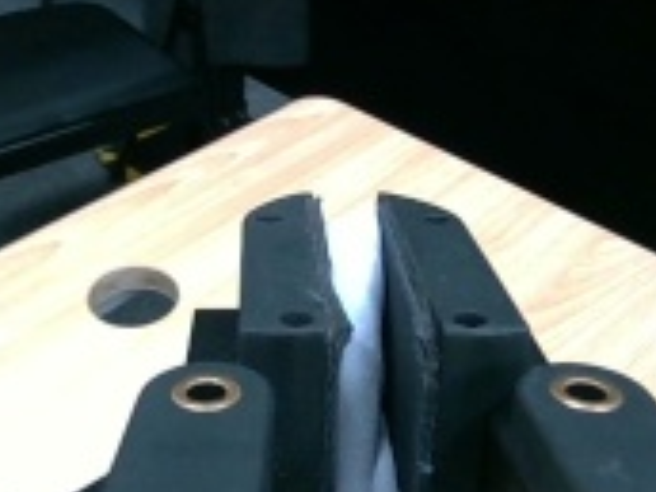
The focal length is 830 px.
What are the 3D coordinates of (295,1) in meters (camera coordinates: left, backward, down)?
(0.057, -1.411, -0.415)

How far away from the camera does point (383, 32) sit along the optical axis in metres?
1.30

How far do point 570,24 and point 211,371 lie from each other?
3.469 feet

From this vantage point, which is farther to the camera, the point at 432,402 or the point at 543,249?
the point at 543,249

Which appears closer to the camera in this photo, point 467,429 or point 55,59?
point 467,429

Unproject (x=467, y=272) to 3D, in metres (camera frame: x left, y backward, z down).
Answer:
(-0.015, -0.089, 0.003)

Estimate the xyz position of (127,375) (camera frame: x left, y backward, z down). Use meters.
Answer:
(0.099, -0.403, 0.064)

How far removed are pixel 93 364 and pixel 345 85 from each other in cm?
107.9

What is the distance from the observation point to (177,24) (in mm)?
1186

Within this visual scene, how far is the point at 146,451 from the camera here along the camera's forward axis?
0.06 m

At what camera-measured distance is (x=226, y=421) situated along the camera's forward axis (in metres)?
0.07

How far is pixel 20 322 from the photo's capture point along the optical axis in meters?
0.43

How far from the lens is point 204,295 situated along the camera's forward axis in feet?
1.48

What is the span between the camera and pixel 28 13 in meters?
1.24

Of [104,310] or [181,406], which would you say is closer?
[181,406]

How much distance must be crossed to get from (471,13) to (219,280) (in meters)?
0.81

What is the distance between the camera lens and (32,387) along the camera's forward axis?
0.39 metres

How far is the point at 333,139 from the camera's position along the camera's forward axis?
58.7 centimetres

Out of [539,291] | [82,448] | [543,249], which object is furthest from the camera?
[543,249]

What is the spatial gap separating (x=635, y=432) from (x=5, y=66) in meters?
1.17

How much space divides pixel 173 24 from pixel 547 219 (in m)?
0.81

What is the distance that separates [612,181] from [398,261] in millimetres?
1057

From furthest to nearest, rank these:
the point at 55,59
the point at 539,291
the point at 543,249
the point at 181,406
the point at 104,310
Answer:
the point at 55,59
the point at 543,249
the point at 539,291
the point at 104,310
the point at 181,406
